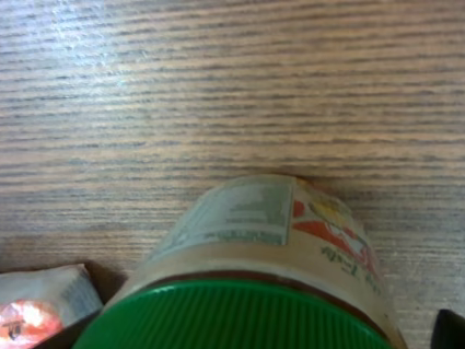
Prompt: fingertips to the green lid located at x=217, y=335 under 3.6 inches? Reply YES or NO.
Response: YES

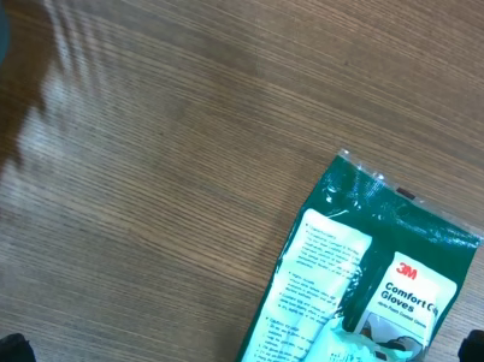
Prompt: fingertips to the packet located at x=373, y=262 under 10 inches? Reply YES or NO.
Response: YES

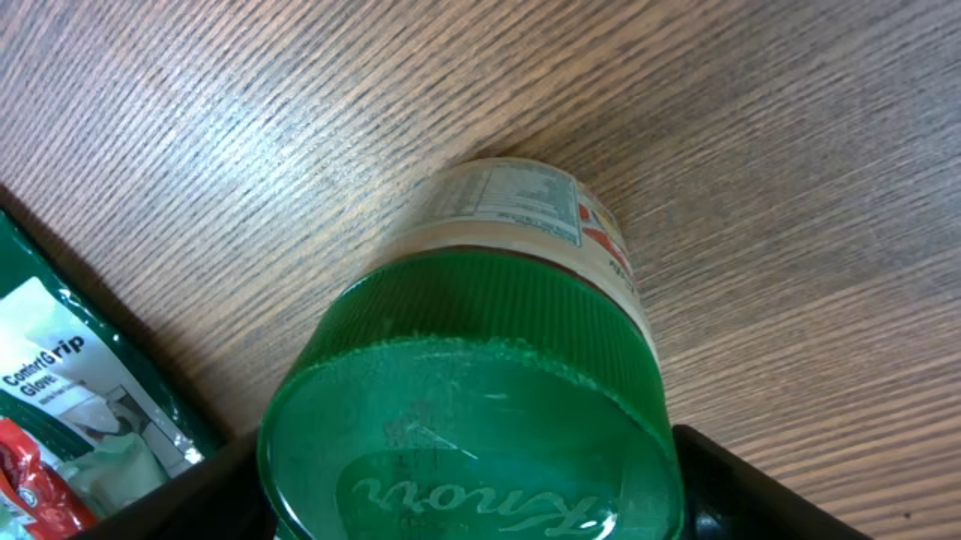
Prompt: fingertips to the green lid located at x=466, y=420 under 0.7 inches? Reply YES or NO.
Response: NO

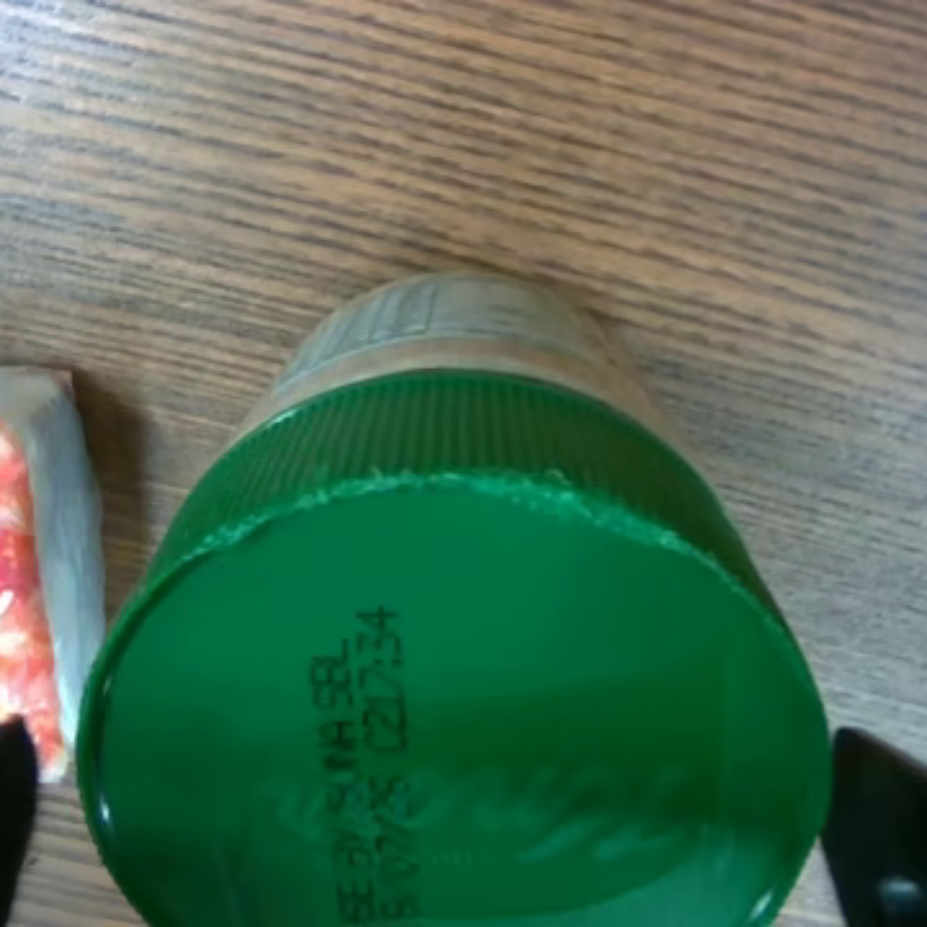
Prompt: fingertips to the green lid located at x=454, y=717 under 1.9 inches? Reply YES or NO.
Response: YES

